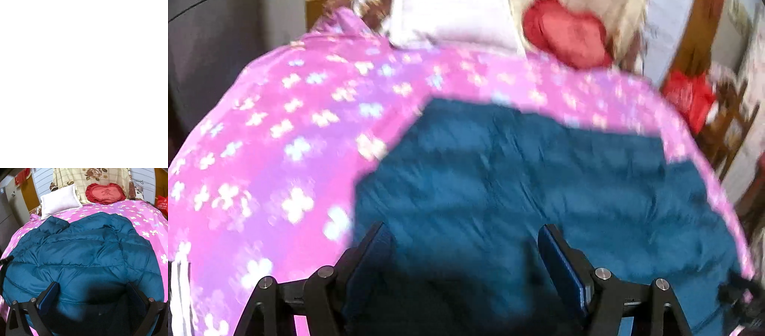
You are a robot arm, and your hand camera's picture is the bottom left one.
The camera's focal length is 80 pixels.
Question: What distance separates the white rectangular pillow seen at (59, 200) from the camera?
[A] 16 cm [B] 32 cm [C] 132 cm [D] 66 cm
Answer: [D] 66 cm

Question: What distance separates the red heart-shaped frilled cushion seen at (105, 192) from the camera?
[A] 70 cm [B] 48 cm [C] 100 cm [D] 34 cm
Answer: [A] 70 cm

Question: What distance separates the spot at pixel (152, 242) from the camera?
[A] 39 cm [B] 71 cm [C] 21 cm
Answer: [C] 21 cm

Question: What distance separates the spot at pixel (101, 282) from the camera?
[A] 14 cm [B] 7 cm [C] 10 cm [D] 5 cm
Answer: [C] 10 cm

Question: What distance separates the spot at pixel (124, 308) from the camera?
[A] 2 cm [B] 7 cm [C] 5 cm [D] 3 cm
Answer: [B] 7 cm

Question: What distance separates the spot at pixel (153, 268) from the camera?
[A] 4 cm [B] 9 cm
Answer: [B] 9 cm

